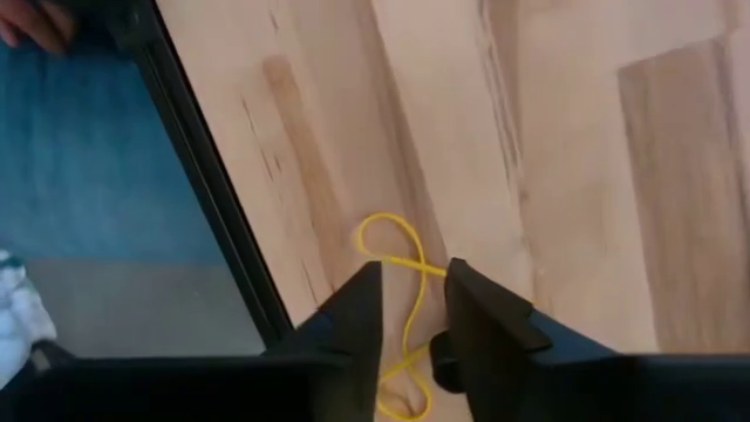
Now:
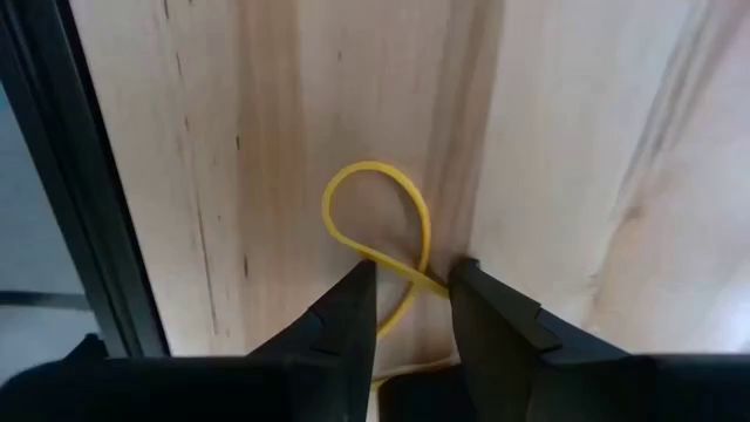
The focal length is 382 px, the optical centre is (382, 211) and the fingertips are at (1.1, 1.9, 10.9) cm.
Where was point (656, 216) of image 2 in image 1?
[537, 197]
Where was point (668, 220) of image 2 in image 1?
[544, 196]
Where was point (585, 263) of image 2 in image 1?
[513, 231]
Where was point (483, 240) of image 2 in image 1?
[448, 235]
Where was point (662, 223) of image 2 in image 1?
[542, 198]
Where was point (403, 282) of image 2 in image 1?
[415, 271]
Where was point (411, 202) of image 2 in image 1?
[404, 227]
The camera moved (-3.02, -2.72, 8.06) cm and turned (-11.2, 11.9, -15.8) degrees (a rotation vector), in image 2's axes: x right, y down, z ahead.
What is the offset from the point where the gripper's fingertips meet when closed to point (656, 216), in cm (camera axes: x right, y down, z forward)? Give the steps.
In image 1: (537, 197)
Lens distortion: small
With the camera's turn undone = (537, 197) rotated by (11.2, -11.9, 15.8) degrees = (461, 155)
Shift in x = 461 - 656 = -195 px
Pixels from centre = 461 - 382 = 79 px
Depth = (focal length * move right - pixels from centre * move ahead) / shift = (382 * (-3.02) - 79 * 8.06) / (-195) = (-1153.64 - 636.74) / (-195) = -1790.38 / (-195) = 9.2 cm
Right of the camera = (x - centre x) * depth / focal length = (656 - 382) * 9.2 / 382 = 6.6 cm
Down from the camera = (y - centre y) * depth / focal length = (216 - 211) * 9.2 / 382 = 0.1 cm
From the fingertips = (right, down, depth) - fingertips = (6.6, 0.1, 9.2) - (1.1, 1.9, 10.9) = (5.5, -1.8, -1.7) cm
Would the fingertips close on that exact spot? no
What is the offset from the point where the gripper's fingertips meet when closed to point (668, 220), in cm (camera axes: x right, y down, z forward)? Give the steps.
In image 1: (544, 196)
Lens distortion: small
With the camera's turn undone = (544, 196) rotated by (11.2, -11.9, 15.8) degrees = (467, 156)
Shift in x = 467 - 668 = -201 px
Pixels from centre = 467 - 382 = 85 px
Depth = (focal length * move right - pixels from centre * move ahead) / shift = (382 * (-3.02) - 85 * 8.06) / (-201) = (-1153.64 - 685.1) / (-201) = -1838.74 / (-201) = 9.1 cm
Right of the camera = (x - centre x) * depth / focal length = (668 - 382) * 9.1 / 382 = 6.8 cm
Down from the camera = (y - centre y) * depth / focal length = (220 - 211) * 9.1 / 382 = 0.2 cm
From the fingertips = (right, down, depth) - fingertips = (6.8, 0.2, 9.1) - (1.1, 1.9, 10.9) = (5.7, -1.7, -1.8) cm
Would the fingertips close on that exact spot? no
